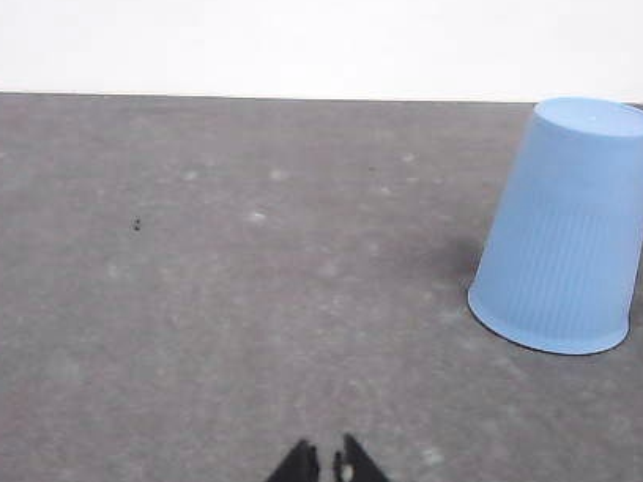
Which is farther away in this picture, the upside-down cup at column 569, row 226 or point column 438, row 298?
A. point column 438, row 298
B. the upside-down cup at column 569, row 226
=> A
Which sits further from the lens, point column 582, row 60 or point column 517, row 347?
A. point column 582, row 60
B. point column 517, row 347
=> A
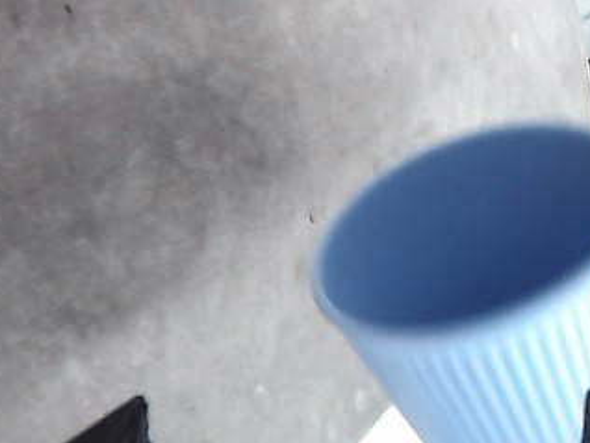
Which is farther away in this picture, point column 546, row 19 or the grey table at column 119, row 147?
A. the grey table at column 119, row 147
B. point column 546, row 19
=> B
Which sits further from the lens, point column 175, row 405 or the cup at column 501, row 332?
A. point column 175, row 405
B. the cup at column 501, row 332
=> A
